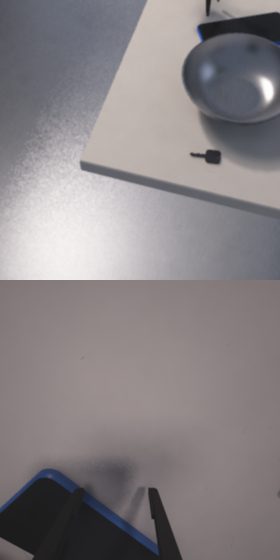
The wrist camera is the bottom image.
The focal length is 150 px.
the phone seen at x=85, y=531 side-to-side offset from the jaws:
Left 2.5 centimetres.
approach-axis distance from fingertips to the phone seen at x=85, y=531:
0.6 centimetres.
